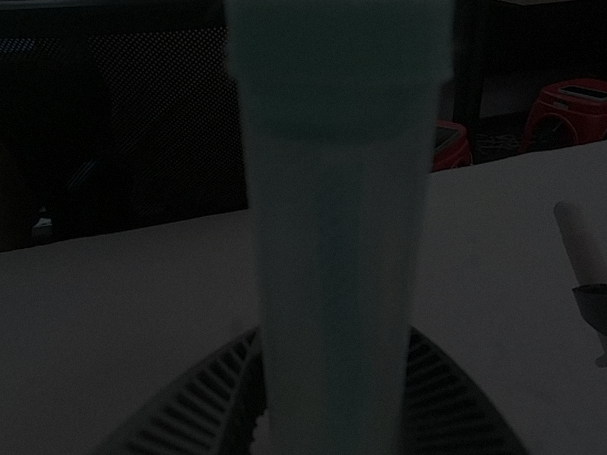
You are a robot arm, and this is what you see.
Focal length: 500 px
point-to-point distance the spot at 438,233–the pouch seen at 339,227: 38 cm.
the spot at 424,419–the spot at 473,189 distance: 44 cm.
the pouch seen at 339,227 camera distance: 8 cm.
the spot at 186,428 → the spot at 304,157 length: 6 cm.
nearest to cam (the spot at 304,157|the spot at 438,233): The spot at 304,157.
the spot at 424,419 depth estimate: 10 cm.
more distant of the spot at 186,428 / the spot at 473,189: The spot at 473,189.
